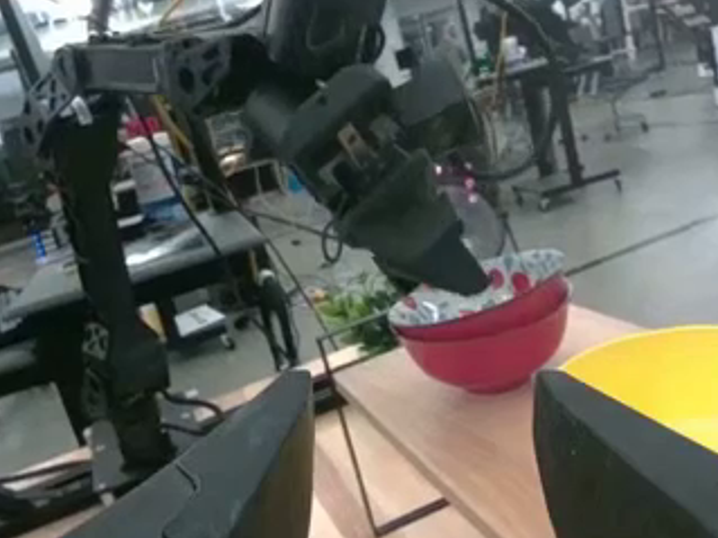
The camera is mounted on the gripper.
- distant one of point 581,370, point 266,86: point 266,86
- point 559,300/point 602,298 farther from lens: point 602,298
- distance point 174,500 to point 404,205: 34 cm
